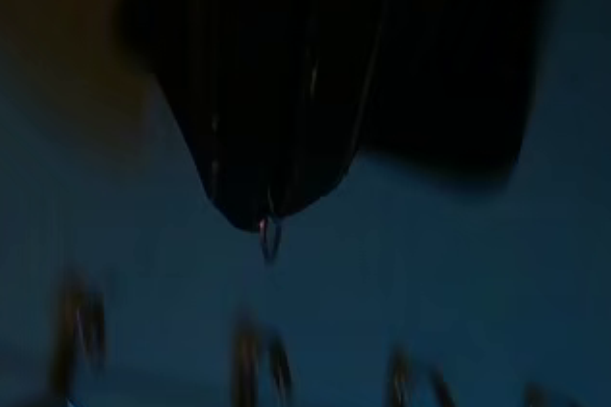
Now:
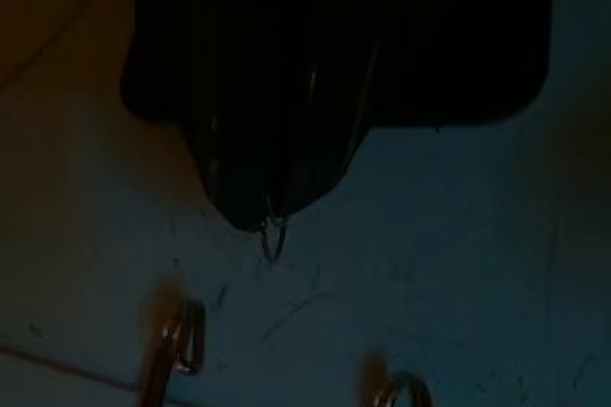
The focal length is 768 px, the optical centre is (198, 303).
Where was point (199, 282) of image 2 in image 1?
[92, 268]
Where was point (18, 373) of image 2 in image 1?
out of view
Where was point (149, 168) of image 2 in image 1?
[40, 173]
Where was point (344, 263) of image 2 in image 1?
[212, 239]
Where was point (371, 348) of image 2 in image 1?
[238, 309]
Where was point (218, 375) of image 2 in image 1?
[114, 345]
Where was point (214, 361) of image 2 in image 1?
[110, 334]
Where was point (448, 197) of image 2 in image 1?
hidden
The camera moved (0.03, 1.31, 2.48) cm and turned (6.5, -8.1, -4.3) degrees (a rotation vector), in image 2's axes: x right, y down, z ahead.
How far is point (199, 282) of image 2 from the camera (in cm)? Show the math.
In image 1: (92, 268)
Lens distortion: small
Without the rotation = (92, 268) rotated by (-6.5, 8.1, 4.3) degrees = (201, 351)
Shift in y = 351 − 282 = 69 px
Pixels from centre = 351 − 303 = 48 px
Depth = (focal length × move down − pixels from centre × move ahead) / shift = (768 × 1.31 − 48 × 2.48) / 69 = (1006.08 − 119.04) / 69 = 887.04 / 69 = 12.9 cm
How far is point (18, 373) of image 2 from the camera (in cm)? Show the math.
In image 1: out of view, so can't triangulate
Estimated depth ≈ 11.7 cm
